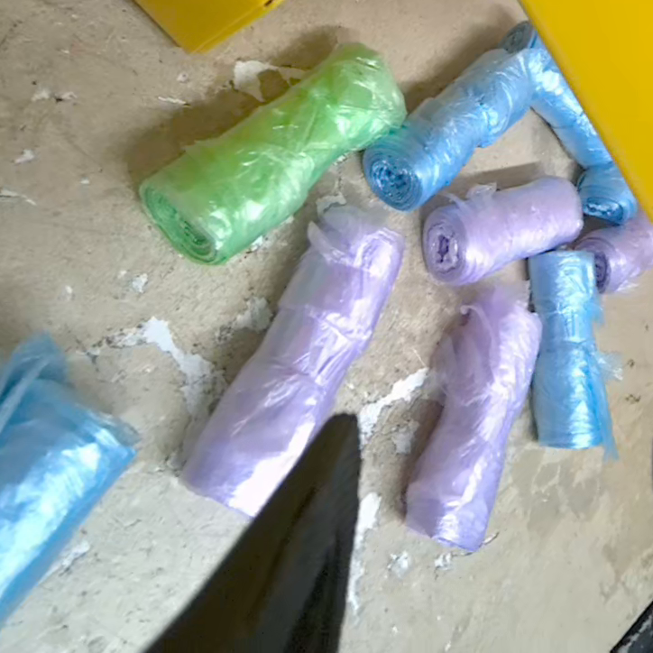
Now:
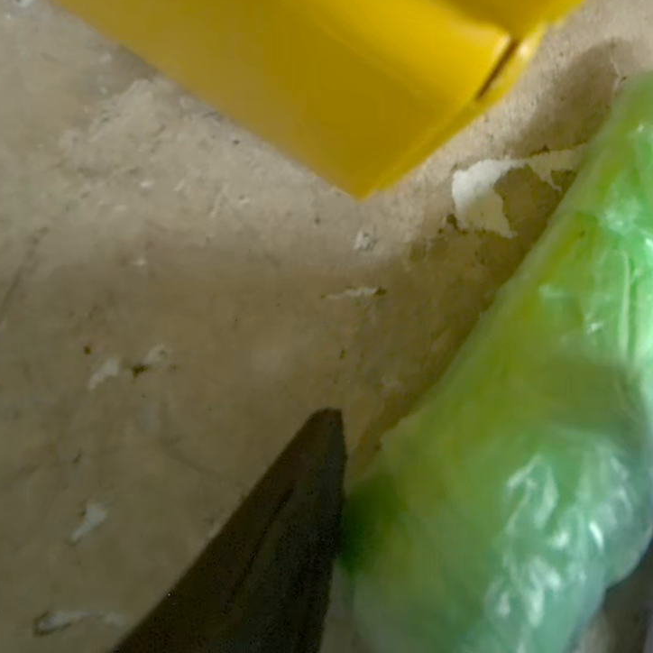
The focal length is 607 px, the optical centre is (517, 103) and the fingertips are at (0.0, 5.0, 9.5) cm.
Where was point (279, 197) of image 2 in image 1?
[142, 44]
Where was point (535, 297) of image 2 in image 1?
[269, 112]
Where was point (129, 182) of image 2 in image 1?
[66, 12]
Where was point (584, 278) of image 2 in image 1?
[294, 110]
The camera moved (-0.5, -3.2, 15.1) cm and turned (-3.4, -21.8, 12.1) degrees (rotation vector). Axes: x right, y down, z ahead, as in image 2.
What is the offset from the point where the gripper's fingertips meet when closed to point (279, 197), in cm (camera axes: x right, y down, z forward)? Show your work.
Same point in image 1: (142, 44)
Lens distortion: small, but non-square pixels can throw off triangulation
Estimated depth ~ 11.8 cm
Right of the camera = (x - centre x) * depth / focal length = (279 - 517) * 11.8 / 607 = -4.6 cm
Down from the camera = (y - centre y) * depth / focal length = (197 - 103) * 11.8 / 607 = 1.8 cm
Offset = (right, down, depth) - fingertips = (-4.6, 1.8, 11.8) - (0.0, 5.0, 9.5) = (-4.6, -3.2, 2.3) cm
Between the fingers? no
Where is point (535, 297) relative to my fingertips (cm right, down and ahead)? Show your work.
Same point in image 1: (269, 112)
Lens distortion: small
Without the rotation = (269, 112) rotated by (3.4, 21.8, -12.1) degrees = (514, 101)
Shift in y = 101 - 297 = -196 px
Pixels from centre = 101 - 103 = -2 px
Depth = (focal length * move down - pixels from centre * move ahead) / shift = (607 * (-3.2) - (-2) * 15.1) / (-196) = (-1942.4 - (-30.2)) / (-196) = -1912.2 / (-196) = 9.8 cm
Right of the camera ~ 0.3 cm
Down from the camera ~ 2.9 cm
Offset = (right, down, depth) - fingertips = (0.3, 2.9, 9.8) - (0.0, 5.0, 9.5) = (0.3, -2.1, 0.3) cm
Between the fingers? no
